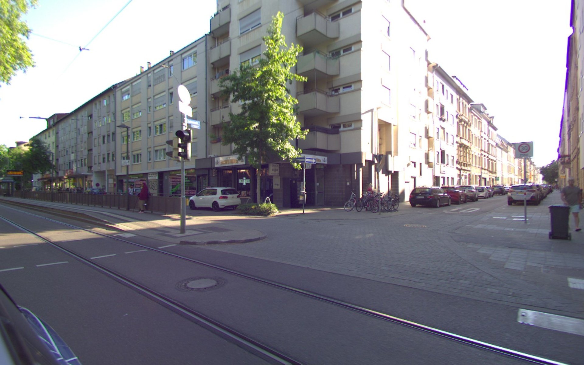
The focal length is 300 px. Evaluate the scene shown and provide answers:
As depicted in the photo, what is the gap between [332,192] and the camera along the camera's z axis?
22.4 m

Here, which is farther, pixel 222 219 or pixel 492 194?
pixel 492 194

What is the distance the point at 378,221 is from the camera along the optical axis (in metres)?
12.4

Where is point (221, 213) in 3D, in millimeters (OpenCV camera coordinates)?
(-3978, 1840, 18262)

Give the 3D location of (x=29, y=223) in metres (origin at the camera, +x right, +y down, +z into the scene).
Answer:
(-11.32, 1.80, 13.33)

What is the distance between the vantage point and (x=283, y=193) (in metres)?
21.0

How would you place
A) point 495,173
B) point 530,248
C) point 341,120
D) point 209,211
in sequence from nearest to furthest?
point 530,248 → point 209,211 → point 341,120 → point 495,173

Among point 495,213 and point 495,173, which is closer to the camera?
point 495,213

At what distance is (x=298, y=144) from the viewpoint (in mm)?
21671

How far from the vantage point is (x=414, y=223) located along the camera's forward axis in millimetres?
12168

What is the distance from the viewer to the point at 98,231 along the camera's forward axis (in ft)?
34.7

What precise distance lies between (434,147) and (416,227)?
26928 millimetres

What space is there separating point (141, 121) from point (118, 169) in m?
9.02

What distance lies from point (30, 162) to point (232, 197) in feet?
181

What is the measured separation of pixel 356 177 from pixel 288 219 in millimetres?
11109

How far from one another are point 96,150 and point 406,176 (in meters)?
45.9

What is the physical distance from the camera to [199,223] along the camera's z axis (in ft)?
39.1

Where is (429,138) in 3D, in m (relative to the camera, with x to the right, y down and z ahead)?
(16.07, -4.70, 34.36)

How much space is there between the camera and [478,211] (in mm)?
17152

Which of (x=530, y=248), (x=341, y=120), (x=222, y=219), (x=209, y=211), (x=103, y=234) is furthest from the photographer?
(x=341, y=120)

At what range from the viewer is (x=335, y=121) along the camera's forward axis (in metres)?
22.3

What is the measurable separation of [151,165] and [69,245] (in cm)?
2828
